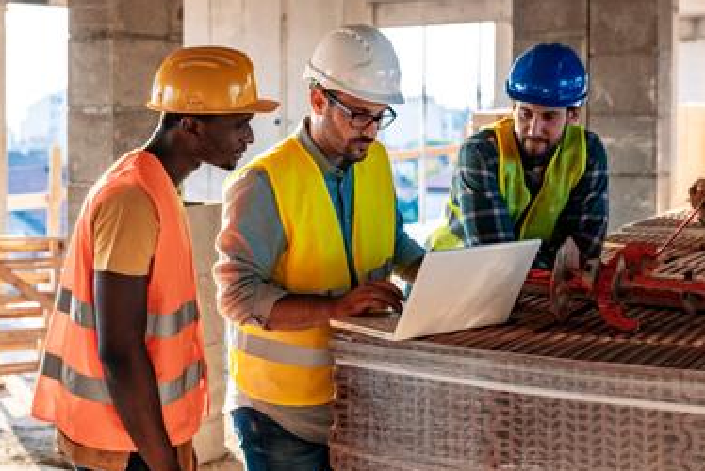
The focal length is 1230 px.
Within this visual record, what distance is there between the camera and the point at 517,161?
4.30 metres

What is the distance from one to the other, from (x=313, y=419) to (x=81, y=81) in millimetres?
6684

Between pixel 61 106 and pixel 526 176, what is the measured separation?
2289 cm

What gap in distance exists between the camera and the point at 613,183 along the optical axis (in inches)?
476

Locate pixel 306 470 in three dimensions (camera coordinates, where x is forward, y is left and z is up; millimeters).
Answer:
(3418, 129, -653)

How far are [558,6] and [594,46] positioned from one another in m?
0.52

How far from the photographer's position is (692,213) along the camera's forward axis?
5662mm

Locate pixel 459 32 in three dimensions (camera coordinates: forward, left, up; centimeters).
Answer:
(2473, -213, 407)

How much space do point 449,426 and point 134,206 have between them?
944mm

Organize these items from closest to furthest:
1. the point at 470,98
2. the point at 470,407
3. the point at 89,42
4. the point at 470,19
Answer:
the point at 470,407 < the point at 89,42 < the point at 470,19 < the point at 470,98

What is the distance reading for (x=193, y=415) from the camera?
3.23 m

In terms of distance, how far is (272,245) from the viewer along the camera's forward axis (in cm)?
333

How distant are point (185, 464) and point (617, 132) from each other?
930 cm

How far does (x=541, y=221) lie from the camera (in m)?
4.39

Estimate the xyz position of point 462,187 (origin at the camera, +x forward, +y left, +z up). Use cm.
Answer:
(415, -37, 16)

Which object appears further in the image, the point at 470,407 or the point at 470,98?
the point at 470,98

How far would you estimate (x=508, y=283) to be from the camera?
286 cm

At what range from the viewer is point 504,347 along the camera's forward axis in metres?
2.57

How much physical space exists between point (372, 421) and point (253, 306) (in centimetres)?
61

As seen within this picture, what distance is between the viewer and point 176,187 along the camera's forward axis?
325 cm

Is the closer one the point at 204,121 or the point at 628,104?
the point at 204,121

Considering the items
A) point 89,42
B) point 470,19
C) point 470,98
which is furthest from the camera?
point 470,98

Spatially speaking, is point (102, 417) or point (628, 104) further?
point (628, 104)
